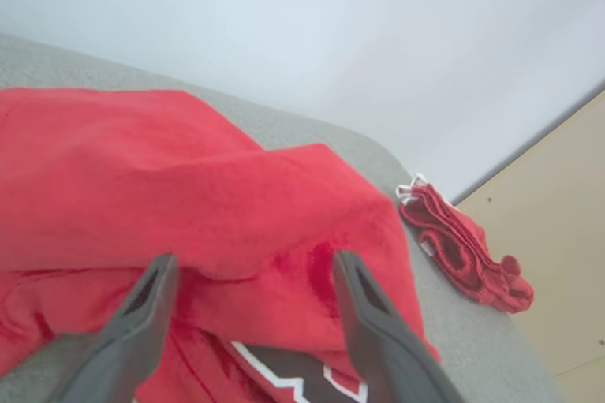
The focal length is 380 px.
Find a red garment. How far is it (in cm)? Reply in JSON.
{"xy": [489, 281], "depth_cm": 37.6}
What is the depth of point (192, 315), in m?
0.124
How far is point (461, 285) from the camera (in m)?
0.388
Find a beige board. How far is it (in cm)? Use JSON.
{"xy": [580, 222], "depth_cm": 88.8}
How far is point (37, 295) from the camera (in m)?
0.133
